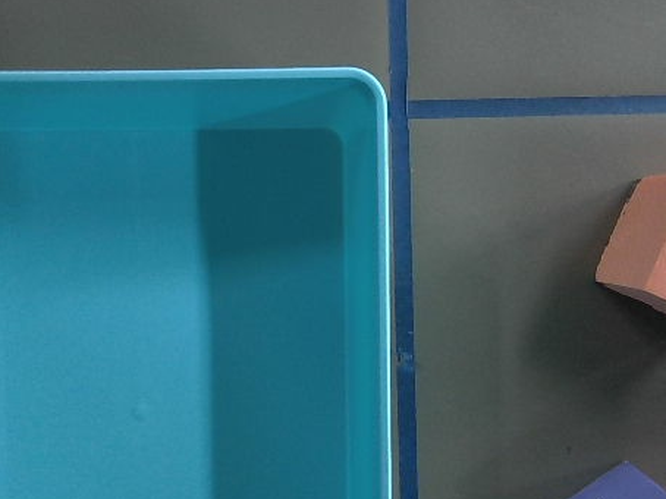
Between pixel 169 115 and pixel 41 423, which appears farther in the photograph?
pixel 41 423

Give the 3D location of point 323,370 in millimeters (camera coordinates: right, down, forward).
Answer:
(-5, 65, 370)

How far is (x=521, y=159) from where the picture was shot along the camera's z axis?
0.371 metres

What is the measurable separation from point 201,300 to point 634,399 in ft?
0.799

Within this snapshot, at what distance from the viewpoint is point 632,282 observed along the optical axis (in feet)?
1.082

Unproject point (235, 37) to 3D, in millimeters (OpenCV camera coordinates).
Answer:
(-52, -113, 360)

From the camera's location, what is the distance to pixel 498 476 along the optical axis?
0.379m

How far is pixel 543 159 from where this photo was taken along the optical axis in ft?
1.217

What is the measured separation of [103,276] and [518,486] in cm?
25.3

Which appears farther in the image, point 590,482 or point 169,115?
point 590,482

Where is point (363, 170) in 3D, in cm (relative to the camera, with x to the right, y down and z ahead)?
(1.4, -3.6, 31.2)

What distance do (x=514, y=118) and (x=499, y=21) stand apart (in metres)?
0.053

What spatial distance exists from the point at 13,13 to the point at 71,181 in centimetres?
9.3

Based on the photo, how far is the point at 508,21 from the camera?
1.201 ft

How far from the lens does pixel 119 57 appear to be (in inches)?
14.10

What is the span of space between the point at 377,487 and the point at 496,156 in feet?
0.611

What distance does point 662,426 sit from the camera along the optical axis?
1.254ft

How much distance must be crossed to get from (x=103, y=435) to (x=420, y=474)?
172 millimetres

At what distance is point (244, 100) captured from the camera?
0.300 metres

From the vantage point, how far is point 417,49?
1.197ft

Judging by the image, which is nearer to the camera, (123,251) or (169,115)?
(169,115)
